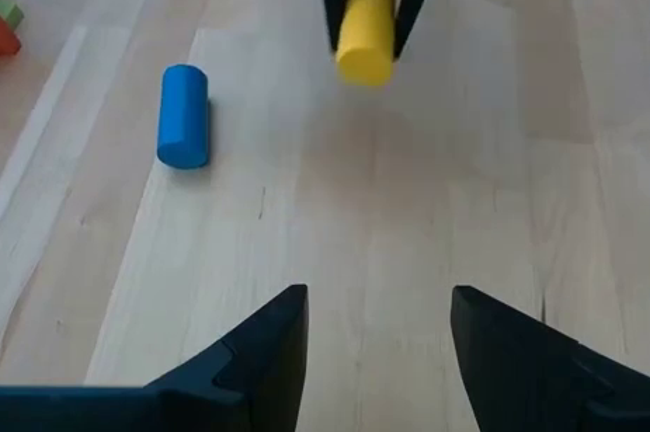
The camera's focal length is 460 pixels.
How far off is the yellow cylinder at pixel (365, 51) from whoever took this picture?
0.227 m
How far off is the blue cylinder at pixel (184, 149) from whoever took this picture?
0.266 m
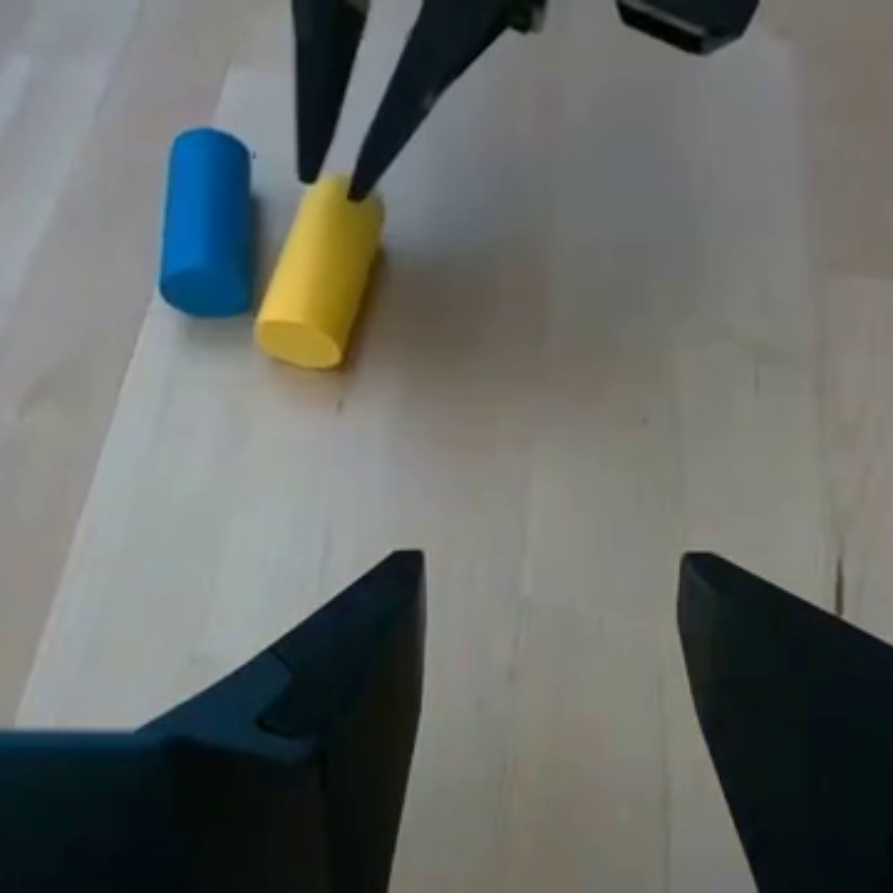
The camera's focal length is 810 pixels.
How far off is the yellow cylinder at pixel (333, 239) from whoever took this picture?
0.263 m
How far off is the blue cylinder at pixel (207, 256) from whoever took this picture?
0.261 m
